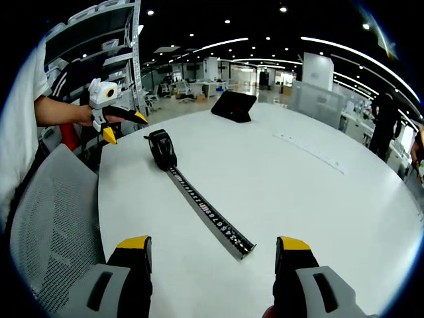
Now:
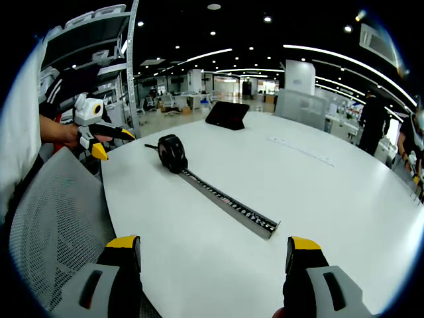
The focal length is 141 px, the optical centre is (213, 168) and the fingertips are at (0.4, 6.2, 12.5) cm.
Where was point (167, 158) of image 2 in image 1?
[156, 155]
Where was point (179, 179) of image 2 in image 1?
[166, 177]
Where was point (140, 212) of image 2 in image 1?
[123, 211]
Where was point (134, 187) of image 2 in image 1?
[124, 183]
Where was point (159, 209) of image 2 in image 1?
[140, 209]
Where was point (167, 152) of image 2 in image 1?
[155, 149]
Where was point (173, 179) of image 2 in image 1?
[161, 176]
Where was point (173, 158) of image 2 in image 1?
[161, 156]
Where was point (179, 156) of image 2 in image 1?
[167, 153]
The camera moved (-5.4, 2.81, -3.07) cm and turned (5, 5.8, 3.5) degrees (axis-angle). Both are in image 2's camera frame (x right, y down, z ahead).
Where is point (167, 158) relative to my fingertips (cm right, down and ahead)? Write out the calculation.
Same point in image 1: (156, 155)
Lens distortion: too large to triangulate
Depth by eye ≈ 32.8 cm
Right of the camera ≈ -11.1 cm
Down from the camera ≈ -2.4 cm
Offset = (right, down, depth) - fingertips = (-11.1, -2.4, 32.8) - (0.4, 6.2, 12.5) = (-11.5, -8.6, 20.3) cm
Between the fingers? no
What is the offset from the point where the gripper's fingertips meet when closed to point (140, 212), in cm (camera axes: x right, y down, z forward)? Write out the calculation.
Same point in image 1: (123, 211)
Lens distortion: too large to triangulate
Depth by eye ≈ 22.9 cm
Right of the camera ≈ -13.9 cm
Down from the camera ≈ 8.4 cm
Offset = (right, down, depth) - fingertips = (-13.9, 8.4, 22.9) - (0.4, 6.2, 12.5) = (-14.3, 2.2, 10.4) cm
Between the fingers? no
